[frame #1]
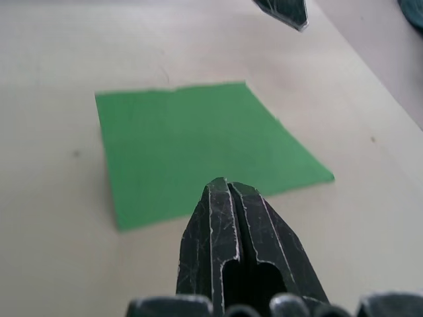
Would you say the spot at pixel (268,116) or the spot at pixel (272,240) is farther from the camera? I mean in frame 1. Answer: spot at pixel (268,116)
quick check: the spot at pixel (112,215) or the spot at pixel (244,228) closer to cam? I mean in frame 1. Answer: spot at pixel (244,228)
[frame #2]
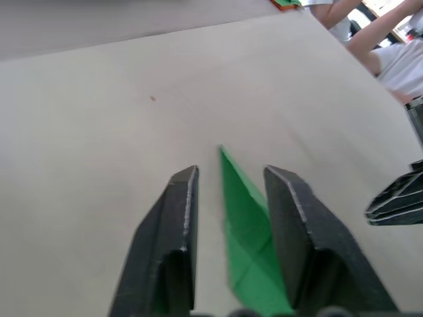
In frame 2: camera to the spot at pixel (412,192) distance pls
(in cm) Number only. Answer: 16.1
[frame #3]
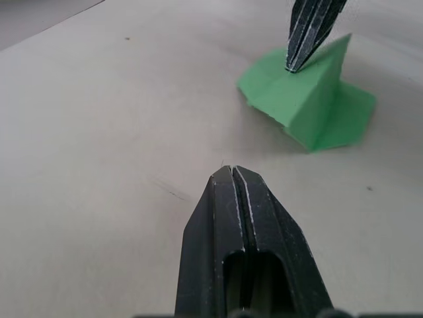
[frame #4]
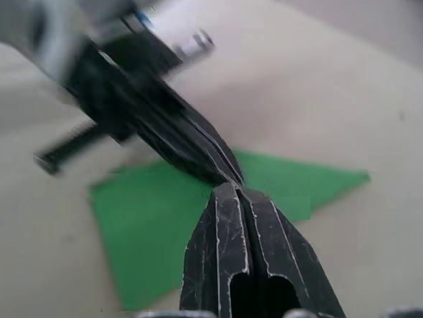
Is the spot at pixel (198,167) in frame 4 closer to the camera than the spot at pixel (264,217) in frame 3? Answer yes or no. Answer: no
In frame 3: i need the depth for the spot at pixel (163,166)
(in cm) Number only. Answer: 16.4
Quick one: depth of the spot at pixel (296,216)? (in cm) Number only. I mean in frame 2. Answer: 6.8
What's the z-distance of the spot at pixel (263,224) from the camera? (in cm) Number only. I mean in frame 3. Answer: 6.4
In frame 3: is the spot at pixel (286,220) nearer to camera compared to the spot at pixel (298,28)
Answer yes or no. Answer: yes
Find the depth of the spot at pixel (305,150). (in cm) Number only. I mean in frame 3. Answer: 18.3
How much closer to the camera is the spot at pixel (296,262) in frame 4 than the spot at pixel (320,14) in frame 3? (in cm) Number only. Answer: 10.7
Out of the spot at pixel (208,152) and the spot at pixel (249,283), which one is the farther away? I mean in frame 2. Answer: spot at pixel (208,152)
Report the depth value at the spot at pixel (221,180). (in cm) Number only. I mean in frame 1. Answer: 8.9
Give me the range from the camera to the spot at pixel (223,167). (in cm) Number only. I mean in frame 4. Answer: 15.7
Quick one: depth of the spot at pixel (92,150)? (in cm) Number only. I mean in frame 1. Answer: 15.9
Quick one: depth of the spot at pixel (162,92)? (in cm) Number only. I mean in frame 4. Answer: 16.0
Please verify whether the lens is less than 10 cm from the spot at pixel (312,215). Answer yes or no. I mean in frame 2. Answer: yes
